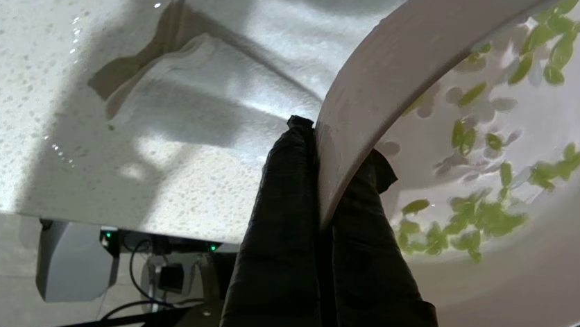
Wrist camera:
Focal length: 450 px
camera depth of point (188, 2) ... 29.3 cm.
depth of point (46, 32) ... 27.2 cm.
depth reading for point (2, 146) ... 29.7 cm.
camera depth of point (203, 167) ... 37.0 cm.
depth to point (50, 151) ... 31.2 cm.
